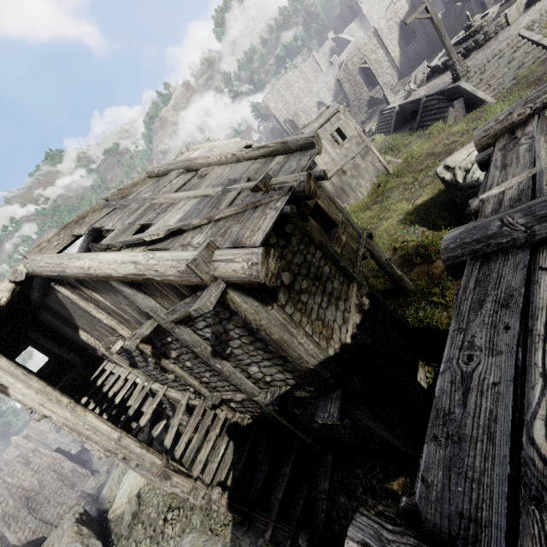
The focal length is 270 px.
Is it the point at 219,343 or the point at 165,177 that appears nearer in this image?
the point at 219,343

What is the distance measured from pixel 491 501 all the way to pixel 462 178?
11044 mm

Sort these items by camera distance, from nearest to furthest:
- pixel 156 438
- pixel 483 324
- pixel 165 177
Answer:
1. pixel 483 324
2. pixel 165 177
3. pixel 156 438

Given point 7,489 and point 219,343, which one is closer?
point 219,343

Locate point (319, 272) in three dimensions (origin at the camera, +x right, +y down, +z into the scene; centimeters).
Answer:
(101, -3, 602)

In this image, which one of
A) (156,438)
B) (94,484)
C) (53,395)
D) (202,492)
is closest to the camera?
(53,395)

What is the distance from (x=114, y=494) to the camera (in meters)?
14.7

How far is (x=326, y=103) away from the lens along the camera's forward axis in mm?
56531

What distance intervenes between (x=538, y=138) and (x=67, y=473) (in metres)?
41.6

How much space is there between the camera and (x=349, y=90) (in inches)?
1522

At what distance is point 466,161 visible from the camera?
379 inches

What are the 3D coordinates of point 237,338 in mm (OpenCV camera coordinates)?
(-716, 1273, 5395)

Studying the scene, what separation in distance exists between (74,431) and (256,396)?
5.78 meters

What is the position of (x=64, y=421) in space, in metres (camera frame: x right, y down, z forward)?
(-5.99, 4.25, 7.84)

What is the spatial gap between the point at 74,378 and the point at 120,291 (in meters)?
6.93

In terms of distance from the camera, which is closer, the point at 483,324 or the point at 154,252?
the point at 483,324

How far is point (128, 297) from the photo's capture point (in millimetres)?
5762

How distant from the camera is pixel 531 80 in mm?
14031

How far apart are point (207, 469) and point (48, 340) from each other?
741cm

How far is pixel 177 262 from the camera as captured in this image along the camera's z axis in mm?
4461

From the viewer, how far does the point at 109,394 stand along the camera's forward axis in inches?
372

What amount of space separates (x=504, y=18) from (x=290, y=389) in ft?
86.8

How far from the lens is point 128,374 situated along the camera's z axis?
10047mm
